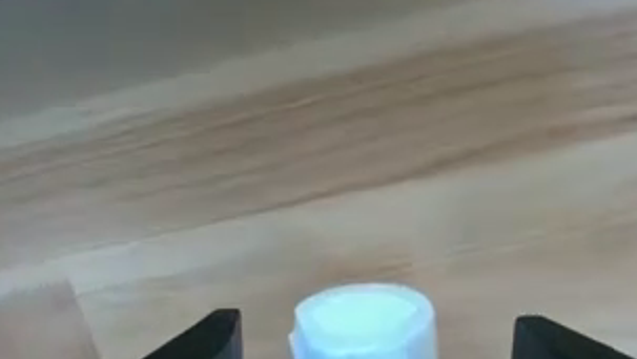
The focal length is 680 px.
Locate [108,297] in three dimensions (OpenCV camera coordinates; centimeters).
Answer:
(-4.5, 2.5, 14.4)

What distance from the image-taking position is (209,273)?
14.1 cm

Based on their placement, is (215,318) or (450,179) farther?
(450,179)

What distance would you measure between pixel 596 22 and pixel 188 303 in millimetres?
96

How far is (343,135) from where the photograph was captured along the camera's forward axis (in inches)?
5.15

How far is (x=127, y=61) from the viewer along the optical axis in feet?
0.427

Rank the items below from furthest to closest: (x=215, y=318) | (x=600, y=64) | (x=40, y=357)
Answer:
1. (x=40, y=357)
2. (x=600, y=64)
3. (x=215, y=318)

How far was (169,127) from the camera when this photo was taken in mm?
133

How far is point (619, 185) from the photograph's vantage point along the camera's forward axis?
0.426 feet

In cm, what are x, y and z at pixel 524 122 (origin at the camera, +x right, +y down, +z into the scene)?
(3.8, -1.0, 12.8)

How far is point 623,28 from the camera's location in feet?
0.401

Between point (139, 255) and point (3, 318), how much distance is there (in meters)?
0.036

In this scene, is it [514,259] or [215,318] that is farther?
[514,259]

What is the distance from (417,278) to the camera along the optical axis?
0.452ft

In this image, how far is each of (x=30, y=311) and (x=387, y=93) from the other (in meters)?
0.090

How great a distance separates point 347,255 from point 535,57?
0.052m

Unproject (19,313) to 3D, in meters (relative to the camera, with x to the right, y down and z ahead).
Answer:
(-0.065, 0.029, 0.146)

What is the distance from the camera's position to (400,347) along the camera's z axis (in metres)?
0.115

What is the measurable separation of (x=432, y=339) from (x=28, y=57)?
0.092 m

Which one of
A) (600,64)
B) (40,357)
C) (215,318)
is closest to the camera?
(215,318)

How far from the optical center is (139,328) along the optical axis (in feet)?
0.476

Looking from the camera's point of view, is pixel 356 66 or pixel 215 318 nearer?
pixel 215 318

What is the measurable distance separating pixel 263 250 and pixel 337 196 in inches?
0.75
